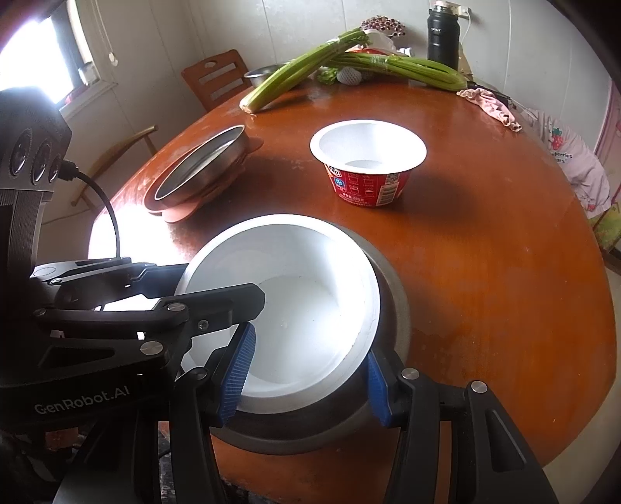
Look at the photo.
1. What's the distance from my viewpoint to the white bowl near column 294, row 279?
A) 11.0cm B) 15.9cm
B) 15.9cm
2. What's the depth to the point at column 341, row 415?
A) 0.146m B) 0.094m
B) 0.094m
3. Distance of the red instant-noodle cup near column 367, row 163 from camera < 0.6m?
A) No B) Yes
B) Yes
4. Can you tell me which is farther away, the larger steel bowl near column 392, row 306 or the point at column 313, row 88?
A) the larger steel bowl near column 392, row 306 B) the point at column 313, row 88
B) the point at column 313, row 88
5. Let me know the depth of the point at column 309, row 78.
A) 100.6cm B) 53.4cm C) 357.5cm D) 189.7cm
B) 53.4cm
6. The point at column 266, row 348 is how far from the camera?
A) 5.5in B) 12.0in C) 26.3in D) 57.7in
A) 5.5in
